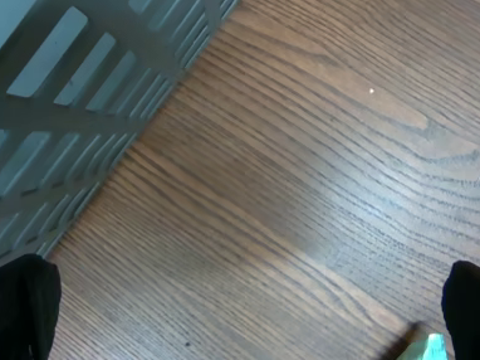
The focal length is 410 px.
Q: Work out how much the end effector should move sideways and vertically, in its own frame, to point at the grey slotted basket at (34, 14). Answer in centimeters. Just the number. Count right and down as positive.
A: (-5.0, -5.5)
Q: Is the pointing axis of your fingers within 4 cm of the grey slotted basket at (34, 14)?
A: no
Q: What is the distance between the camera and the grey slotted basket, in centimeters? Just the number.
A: 9.7
